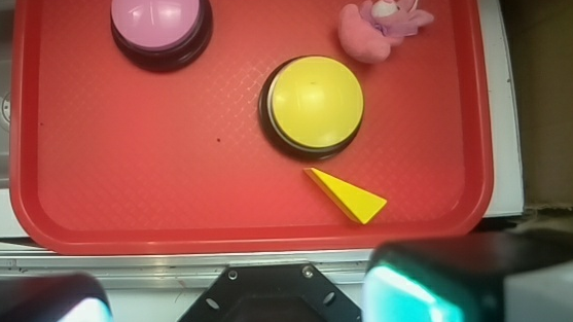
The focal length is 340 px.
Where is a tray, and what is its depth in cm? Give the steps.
Pixel: (238, 211)
Edges: (12, 88), (487, 88)
Size in pixels = 487 − 12 = 475 px
True size ≈ 40.6 cm
Distance from the camera = focal length × true size / size in pixels = 340 × 40.6 / 475 = 29.1 cm
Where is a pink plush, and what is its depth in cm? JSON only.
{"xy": [369, 31], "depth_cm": 27.0}
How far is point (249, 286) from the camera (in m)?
0.269
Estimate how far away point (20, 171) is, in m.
0.271
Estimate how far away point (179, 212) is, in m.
0.284
